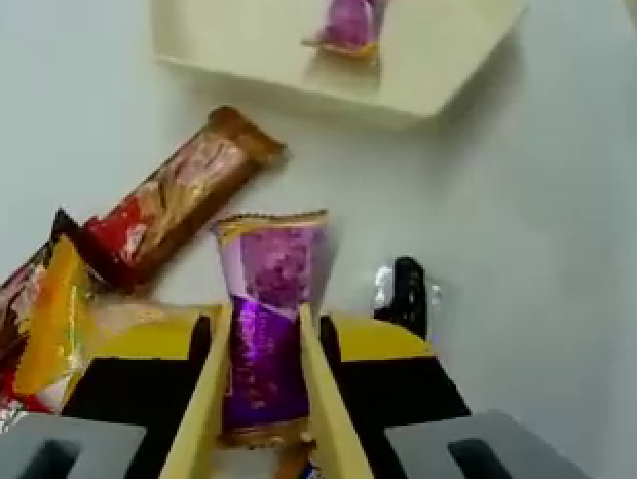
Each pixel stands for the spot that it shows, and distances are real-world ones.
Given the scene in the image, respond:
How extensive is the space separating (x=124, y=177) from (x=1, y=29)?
155 millimetres

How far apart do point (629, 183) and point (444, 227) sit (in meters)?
0.123

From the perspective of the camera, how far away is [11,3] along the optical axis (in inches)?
8.06

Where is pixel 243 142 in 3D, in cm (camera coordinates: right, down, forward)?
(-3.0, -3.8, 16.8)

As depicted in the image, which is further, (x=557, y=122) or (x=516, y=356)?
(x=557, y=122)

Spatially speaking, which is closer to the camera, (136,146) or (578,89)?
(136,146)

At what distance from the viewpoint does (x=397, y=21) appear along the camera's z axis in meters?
0.217

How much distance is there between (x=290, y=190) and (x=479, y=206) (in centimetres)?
8.2

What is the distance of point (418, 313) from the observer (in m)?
0.154

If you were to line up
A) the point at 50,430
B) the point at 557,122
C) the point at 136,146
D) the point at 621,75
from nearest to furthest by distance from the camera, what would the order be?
the point at 50,430
the point at 136,146
the point at 557,122
the point at 621,75

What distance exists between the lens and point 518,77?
0.705 ft

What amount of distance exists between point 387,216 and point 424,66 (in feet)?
0.282

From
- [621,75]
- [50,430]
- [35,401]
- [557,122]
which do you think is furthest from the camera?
[621,75]

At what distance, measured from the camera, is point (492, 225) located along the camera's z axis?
17.8 centimetres

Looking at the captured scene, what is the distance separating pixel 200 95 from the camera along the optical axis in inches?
7.44

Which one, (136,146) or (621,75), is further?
(621,75)

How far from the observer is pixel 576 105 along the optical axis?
21.2 centimetres

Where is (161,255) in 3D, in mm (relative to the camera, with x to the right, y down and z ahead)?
(-56, 7, 149)

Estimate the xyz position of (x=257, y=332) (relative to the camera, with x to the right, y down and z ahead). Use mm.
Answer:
(-17, 28, 126)

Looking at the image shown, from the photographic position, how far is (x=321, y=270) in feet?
0.536

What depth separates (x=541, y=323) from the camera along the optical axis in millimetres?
162

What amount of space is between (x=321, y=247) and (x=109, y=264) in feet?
0.256

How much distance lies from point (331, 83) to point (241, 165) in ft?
0.206
